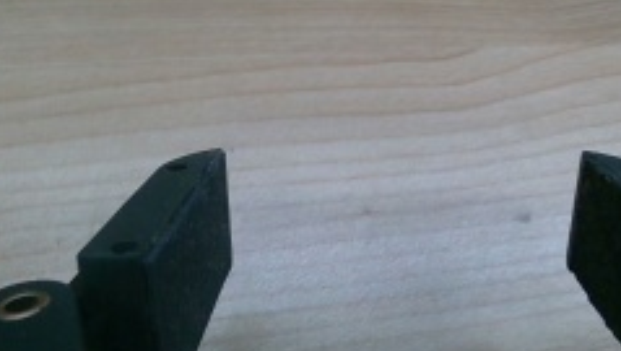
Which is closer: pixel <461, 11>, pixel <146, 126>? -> pixel <146, 126>
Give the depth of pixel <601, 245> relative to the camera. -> 8.4 cm
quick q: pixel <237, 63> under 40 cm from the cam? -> yes
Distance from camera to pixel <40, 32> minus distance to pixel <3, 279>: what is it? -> 3.8 cm
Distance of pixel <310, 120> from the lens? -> 14.9 cm
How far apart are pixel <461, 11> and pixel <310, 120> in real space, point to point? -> 6.4 cm
